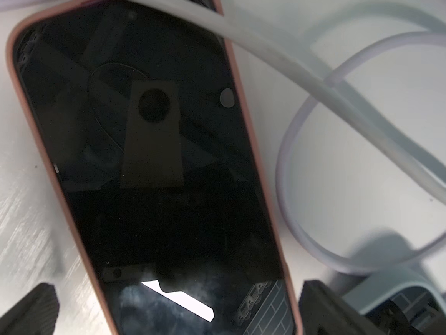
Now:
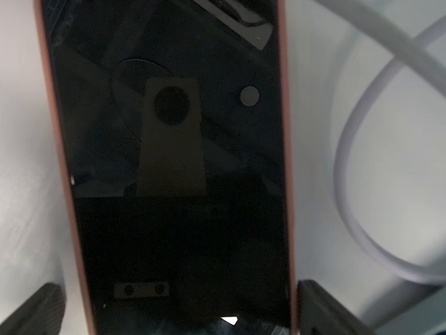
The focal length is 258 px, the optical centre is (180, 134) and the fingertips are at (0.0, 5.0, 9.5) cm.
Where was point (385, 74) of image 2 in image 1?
[311, 101]
